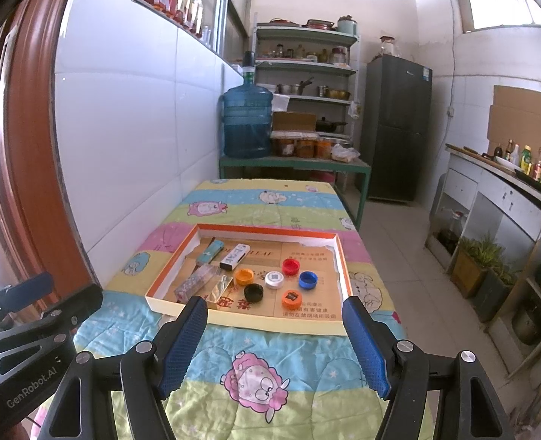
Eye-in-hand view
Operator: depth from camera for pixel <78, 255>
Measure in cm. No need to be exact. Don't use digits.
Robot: Twenty-eight centimetres
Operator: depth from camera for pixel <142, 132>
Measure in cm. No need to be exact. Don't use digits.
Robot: Forty-five centimetres
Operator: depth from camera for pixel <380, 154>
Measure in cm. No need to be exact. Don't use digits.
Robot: One hundred ninety-four centimetres
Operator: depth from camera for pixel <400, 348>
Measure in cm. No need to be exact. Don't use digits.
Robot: Six centimetres
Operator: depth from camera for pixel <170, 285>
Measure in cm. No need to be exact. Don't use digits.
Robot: Thirty-six centimetres
